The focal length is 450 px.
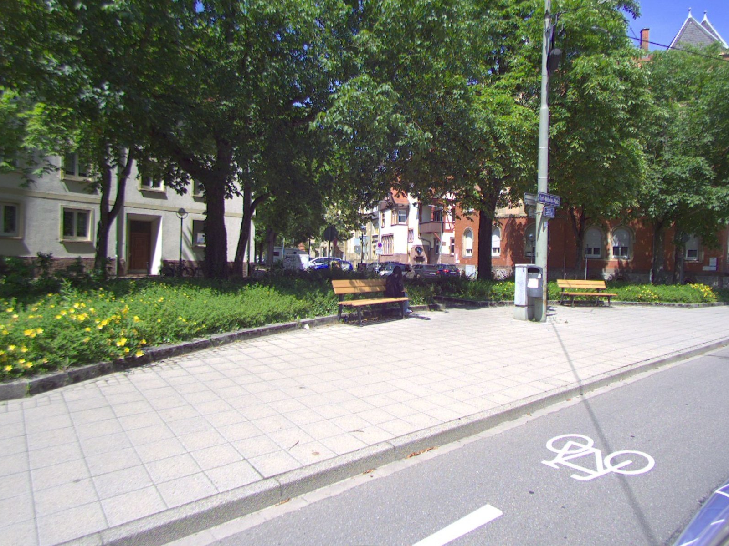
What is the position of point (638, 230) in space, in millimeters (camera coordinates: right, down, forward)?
(21161, -3160, 34785)

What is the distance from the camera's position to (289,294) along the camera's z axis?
349 inches

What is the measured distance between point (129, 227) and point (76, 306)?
22.3 m

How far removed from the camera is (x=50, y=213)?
22.3 meters

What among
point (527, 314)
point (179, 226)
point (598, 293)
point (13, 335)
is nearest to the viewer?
point (13, 335)

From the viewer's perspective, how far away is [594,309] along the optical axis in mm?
13531

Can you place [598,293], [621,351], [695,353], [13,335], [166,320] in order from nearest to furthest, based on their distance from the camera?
1. [13,335]
2. [166,320]
3. [621,351]
4. [695,353]
5. [598,293]

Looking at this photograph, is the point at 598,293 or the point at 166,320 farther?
the point at 598,293

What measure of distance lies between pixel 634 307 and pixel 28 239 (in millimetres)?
25886

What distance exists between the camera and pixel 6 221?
21440 millimetres

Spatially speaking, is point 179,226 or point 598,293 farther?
point 179,226

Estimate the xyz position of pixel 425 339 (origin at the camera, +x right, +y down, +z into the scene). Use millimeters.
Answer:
(1023, 1073, 7593)

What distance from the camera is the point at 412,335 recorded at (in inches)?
314

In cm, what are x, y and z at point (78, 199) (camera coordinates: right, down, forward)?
(-1466, -359, 2320)

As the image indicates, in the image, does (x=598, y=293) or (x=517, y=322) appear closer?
(x=517, y=322)

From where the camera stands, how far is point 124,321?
17.8ft

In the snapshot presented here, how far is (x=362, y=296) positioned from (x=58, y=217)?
19752mm

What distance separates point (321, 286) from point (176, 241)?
64.1 feet

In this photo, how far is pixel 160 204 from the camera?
2627 centimetres

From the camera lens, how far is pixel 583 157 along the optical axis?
16834mm

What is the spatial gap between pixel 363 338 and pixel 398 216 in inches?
2129

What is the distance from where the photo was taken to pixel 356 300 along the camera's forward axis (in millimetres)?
8635

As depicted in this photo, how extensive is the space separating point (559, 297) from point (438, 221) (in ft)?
131
